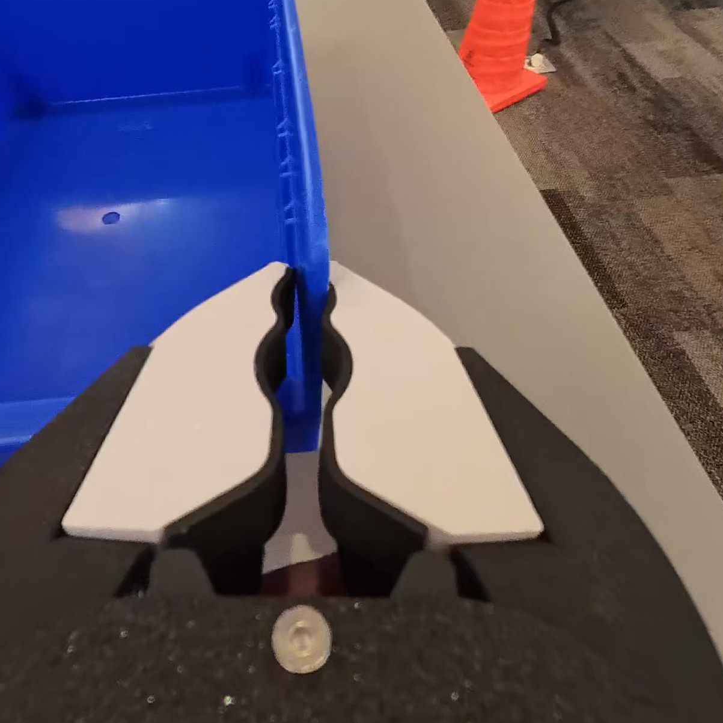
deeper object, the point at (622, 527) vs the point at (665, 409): The point at (665, 409)
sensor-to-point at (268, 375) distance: 9.7cm
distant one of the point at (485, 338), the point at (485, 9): The point at (485, 9)
